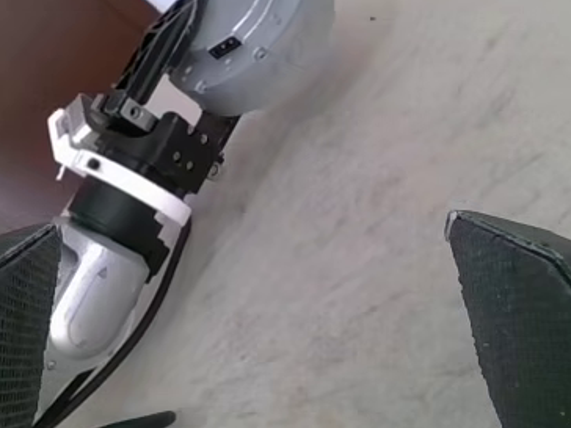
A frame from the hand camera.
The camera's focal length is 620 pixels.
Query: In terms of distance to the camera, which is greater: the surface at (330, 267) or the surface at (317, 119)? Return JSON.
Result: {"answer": "surface at (317, 119)"}
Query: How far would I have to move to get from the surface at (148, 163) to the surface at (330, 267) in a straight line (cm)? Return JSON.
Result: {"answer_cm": 10.7}
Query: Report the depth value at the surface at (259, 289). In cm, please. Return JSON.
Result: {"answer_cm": 30.5}
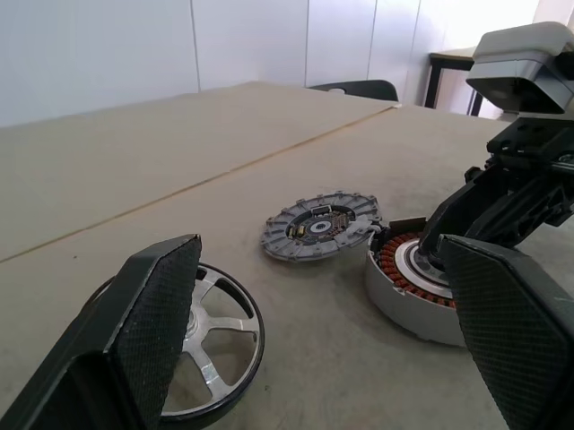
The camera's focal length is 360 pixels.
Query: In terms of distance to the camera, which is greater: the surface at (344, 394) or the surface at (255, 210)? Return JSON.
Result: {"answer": "surface at (255, 210)"}
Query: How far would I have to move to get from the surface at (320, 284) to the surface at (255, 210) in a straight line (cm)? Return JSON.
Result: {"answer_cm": 10.1}
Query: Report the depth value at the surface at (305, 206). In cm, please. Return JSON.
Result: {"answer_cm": 27.2}
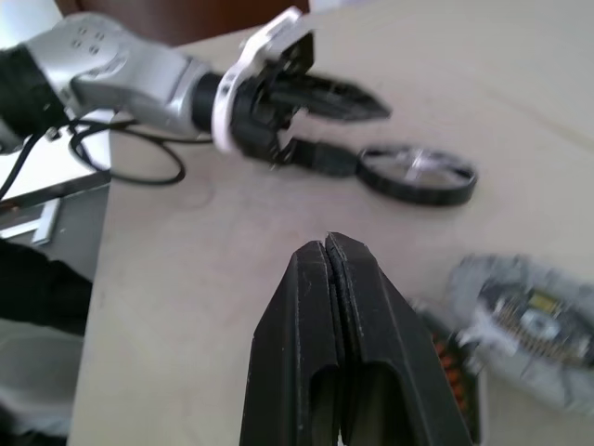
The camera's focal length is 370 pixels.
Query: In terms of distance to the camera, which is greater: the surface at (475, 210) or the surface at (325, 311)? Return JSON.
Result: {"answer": "surface at (475, 210)"}
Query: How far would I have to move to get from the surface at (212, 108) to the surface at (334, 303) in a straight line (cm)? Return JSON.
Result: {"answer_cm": 23.0}
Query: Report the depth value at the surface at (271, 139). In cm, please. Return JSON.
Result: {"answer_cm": 25.4}
